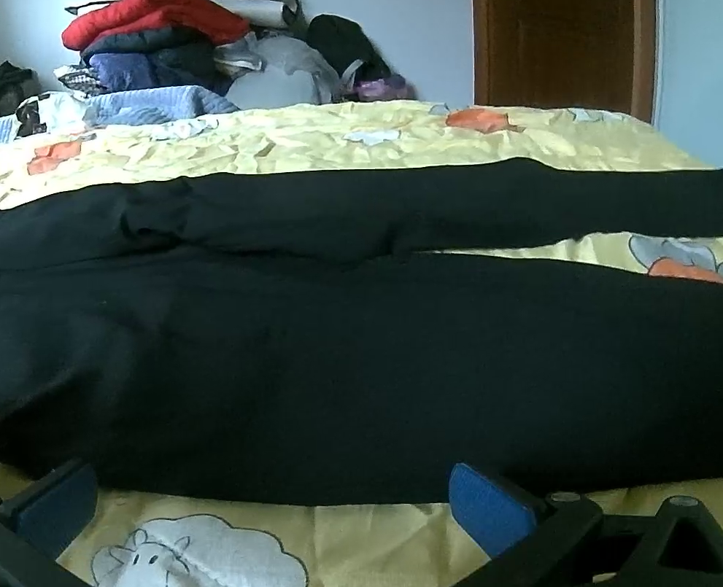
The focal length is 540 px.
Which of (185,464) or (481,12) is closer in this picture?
(185,464)

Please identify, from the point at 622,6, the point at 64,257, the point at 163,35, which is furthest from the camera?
the point at 622,6

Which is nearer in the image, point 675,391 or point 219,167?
point 675,391

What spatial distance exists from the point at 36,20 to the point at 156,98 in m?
2.017

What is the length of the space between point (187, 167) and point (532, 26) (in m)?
2.176

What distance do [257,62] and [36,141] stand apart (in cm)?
138.7

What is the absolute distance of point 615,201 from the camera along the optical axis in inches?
17.28

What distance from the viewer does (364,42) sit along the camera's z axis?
2323 millimetres

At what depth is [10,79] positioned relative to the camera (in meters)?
2.315

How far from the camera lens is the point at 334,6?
7.524ft

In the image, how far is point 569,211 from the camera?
16.68 inches

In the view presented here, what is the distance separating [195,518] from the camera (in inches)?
6.96

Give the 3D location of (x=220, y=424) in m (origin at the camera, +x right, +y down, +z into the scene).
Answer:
(-0.058, 0.054, 0.216)

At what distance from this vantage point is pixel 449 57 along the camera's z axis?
2.389 meters

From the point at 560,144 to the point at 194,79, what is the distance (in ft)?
5.311

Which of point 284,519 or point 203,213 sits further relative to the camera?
point 203,213

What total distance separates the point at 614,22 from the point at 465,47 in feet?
2.477

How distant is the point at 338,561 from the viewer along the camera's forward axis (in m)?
0.162

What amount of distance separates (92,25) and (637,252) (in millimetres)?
2109

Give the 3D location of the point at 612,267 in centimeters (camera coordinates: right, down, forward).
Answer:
(17.2, -2.0, 34.4)

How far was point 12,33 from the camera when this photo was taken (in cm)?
231.2

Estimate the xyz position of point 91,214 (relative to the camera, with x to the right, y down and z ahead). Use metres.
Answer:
(-0.213, -0.067, 0.396)

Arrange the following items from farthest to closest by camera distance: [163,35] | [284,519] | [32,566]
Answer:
[163,35], [284,519], [32,566]
